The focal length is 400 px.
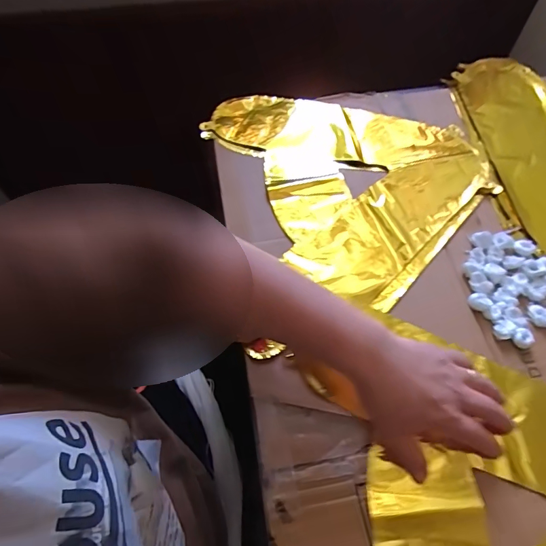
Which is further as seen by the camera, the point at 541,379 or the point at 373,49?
the point at 373,49

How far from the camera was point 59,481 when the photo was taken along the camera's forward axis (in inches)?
8.87

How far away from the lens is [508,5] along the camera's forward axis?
0.830 metres

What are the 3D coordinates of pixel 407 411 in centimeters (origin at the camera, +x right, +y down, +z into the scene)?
(10.8, 11.0, 32.2)

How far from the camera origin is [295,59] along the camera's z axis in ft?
2.736

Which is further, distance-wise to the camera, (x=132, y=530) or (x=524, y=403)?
(x=524, y=403)

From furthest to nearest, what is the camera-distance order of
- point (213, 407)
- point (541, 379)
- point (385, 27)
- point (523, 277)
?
point (385, 27), point (213, 407), point (523, 277), point (541, 379)

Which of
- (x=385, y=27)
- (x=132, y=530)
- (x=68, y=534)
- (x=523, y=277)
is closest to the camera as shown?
(x=68, y=534)

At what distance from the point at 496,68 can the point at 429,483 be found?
0.614 m

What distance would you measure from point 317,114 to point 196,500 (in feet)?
1.746

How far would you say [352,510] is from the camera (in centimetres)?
35.0

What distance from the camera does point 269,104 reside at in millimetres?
614

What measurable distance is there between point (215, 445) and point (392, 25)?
858 millimetres

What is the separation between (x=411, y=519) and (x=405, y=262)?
257mm

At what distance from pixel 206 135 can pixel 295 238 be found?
0.222 metres

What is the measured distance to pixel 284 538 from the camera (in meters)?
0.342

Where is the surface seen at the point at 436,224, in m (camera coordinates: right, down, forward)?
(0.199, -0.059, 0.492)

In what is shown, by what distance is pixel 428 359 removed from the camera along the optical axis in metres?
0.345

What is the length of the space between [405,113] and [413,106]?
1.8cm

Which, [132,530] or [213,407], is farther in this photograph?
[213,407]

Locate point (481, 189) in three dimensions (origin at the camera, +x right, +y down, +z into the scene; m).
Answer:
(0.268, -0.108, 0.519)

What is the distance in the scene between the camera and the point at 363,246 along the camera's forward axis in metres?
0.479

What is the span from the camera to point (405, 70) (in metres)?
0.946
